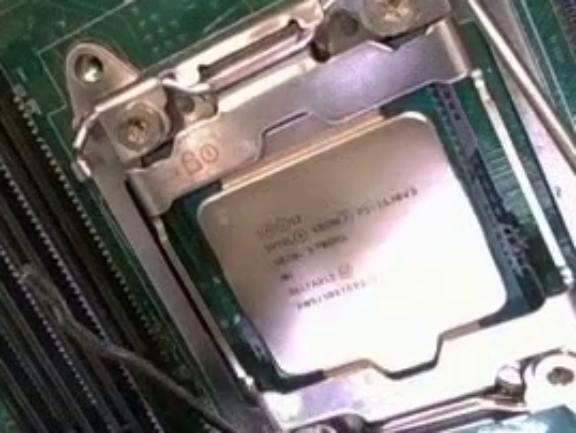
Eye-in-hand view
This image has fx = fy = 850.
Distance of the thin lever at [112, 346] from the lens (cm)? Format: JSON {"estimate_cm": 16.5}
Check: the cpu at [371, 249] nearer than 30 centimeters to camera? Format: JSON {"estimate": true}
Estimate the camera's range to the cover at [161, 187]. [cm] Format: JSON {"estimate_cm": 14.5}
Along the viewing direction, how far away is the spot at [217, 260] (cm)? Format: JSON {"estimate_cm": 15.3}
Estimate depth: the spot at [135, 189]. [cm] Format: JSON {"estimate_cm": 14.8}
Where along the depth axis is the spot at [480, 50], counting from the camera (cm)? Format: JSON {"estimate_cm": 13.6}
From the camera, how far is the spot at [510, 292] (cm)? Format: JSON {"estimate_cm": 14.8}
